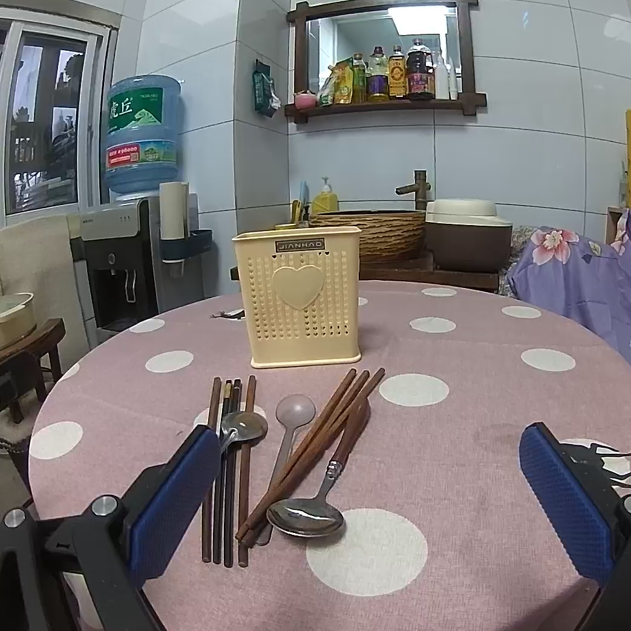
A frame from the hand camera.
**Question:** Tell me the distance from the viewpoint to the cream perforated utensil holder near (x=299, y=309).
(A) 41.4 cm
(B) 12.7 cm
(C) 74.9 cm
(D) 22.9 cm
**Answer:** (A) 41.4 cm

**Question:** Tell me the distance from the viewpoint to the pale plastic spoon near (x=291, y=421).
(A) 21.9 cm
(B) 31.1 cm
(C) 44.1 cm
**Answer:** (B) 31.1 cm

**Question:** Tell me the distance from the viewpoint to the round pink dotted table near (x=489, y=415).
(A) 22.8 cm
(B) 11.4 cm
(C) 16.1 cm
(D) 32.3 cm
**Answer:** (D) 32.3 cm

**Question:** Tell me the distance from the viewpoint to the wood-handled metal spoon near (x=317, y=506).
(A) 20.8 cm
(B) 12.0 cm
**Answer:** (A) 20.8 cm

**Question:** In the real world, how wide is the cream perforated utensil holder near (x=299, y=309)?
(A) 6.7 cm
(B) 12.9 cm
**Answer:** (B) 12.9 cm

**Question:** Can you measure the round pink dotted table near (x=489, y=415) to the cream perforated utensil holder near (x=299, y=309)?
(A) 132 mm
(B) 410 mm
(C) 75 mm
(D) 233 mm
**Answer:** (D) 233 mm

